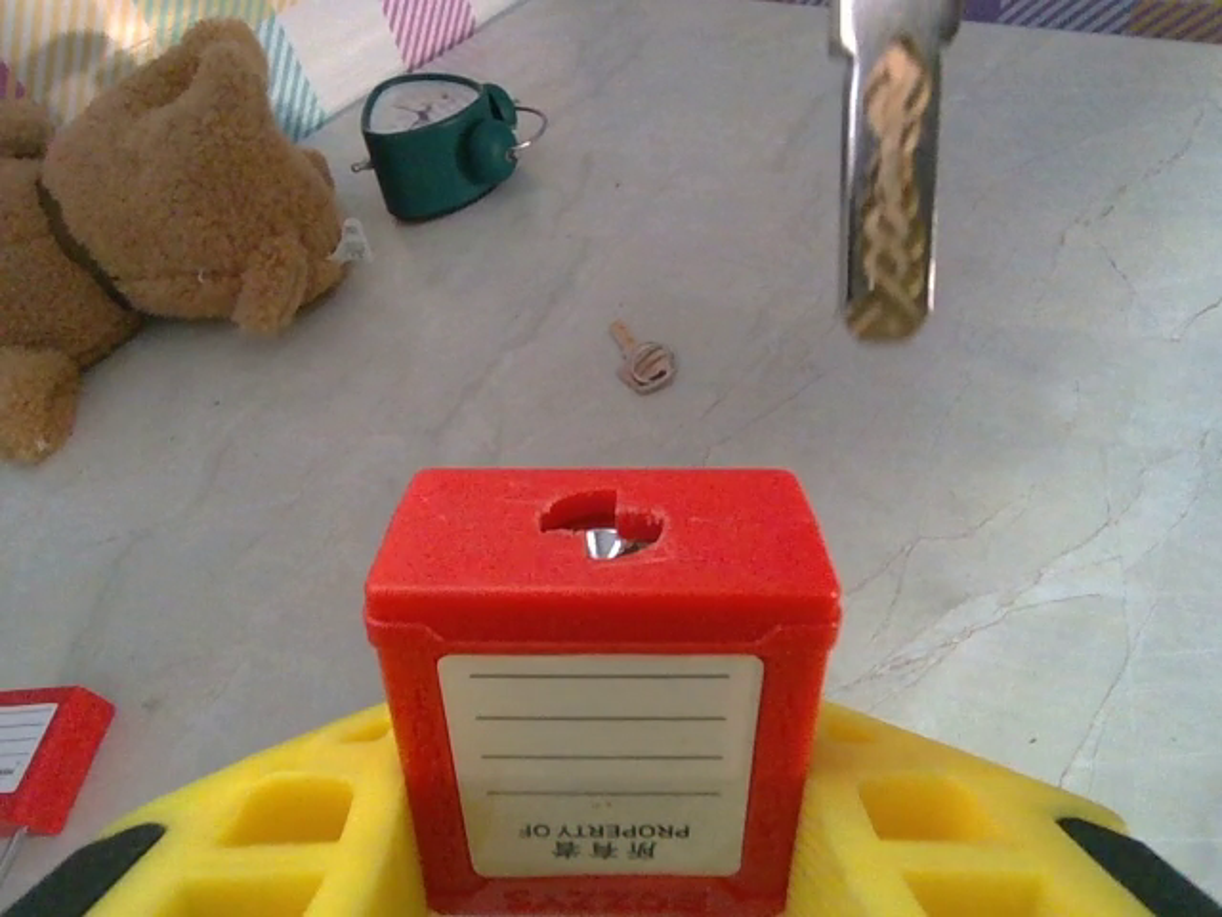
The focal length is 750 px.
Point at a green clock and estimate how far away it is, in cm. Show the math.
Pixel: (443, 144)
Opposite edges: (386, 205), (480, 82)
Size in pixels = sqrt((480 - 386)^2 + (205 - 82)^2) = 155 px
True size ≈ 9.4 cm
Depth = focal length * true size / size in pixels = 750 * 9.4 / 155 = 45.5 cm
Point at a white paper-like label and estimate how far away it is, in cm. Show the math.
Pixel: (604, 765)
Opposite edges: (455, 766), (751, 766)
Size in pixels = 751 - 455 = 296 px
True size ≈ 2.6 cm
Depth = focal length * true size / size in pixels = 750 * 2.6 / 296 = 6.6 cm
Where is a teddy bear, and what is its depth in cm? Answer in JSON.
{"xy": [172, 205], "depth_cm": 35.5}
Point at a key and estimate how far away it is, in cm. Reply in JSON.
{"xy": [646, 371], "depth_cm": 33.9}
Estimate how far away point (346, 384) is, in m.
0.376
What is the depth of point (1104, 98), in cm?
41.6
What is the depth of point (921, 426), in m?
0.293
